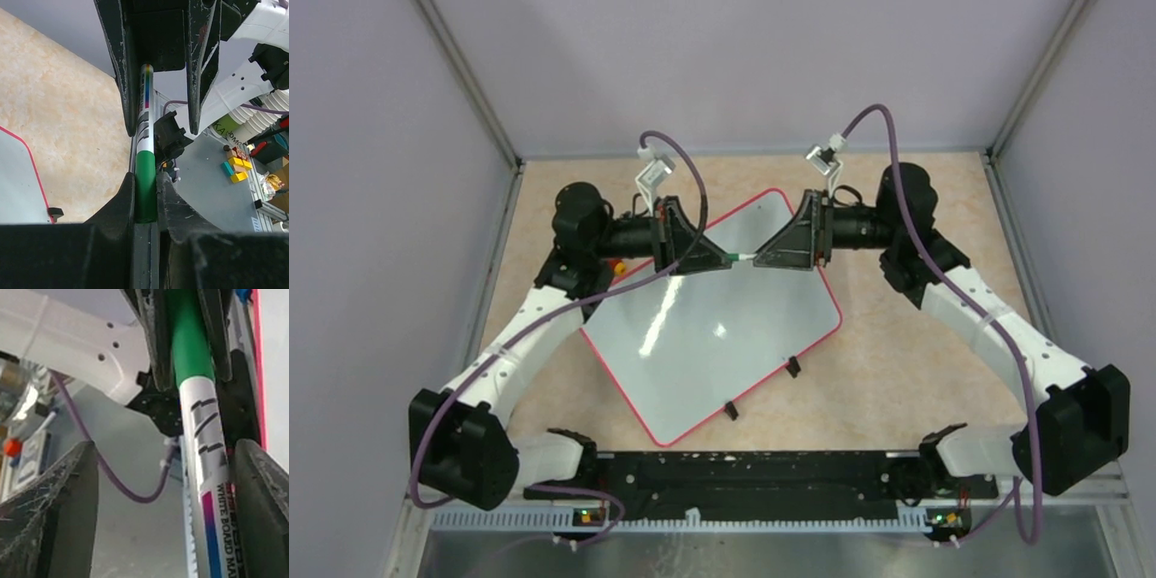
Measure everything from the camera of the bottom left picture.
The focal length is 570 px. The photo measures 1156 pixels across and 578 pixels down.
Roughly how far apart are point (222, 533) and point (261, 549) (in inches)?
1.07

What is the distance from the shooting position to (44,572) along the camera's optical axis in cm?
8.5

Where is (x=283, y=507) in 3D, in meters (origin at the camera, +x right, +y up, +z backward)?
(0.023, -0.012, -0.096)

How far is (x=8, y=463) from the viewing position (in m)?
1.067

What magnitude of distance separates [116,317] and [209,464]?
2.619ft

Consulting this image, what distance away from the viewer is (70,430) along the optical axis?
95.7cm

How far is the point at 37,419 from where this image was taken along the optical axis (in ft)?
3.457

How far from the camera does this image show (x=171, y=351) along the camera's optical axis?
0.559 ft

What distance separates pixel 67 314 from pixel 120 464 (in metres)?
0.323

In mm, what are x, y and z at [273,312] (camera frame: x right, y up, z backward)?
(97, 91, -414)

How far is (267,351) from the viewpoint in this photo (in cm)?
43.8

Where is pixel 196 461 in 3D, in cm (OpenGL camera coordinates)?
(1.3, -0.6, -13.8)

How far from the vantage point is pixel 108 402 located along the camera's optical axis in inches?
35.30

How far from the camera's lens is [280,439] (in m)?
0.460

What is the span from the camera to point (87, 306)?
892mm
